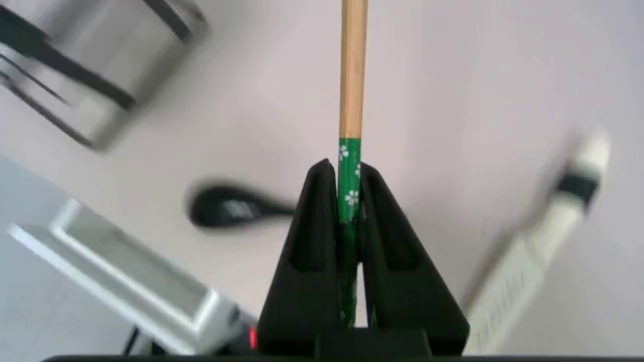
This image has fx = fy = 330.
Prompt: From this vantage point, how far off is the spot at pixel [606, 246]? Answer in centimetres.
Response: I'd say 22.4 cm.

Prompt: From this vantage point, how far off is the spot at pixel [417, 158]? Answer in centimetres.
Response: I'd say 24.8 cm.

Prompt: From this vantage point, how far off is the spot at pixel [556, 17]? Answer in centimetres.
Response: I'd say 26.7 cm.

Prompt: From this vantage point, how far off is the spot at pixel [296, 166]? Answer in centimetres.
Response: I'd say 25.3 cm.

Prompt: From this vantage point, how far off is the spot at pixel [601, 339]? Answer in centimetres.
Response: I'd say 21.2 cm.

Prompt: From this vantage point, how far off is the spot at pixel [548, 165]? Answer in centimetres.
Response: I'd say 23.9 cm.

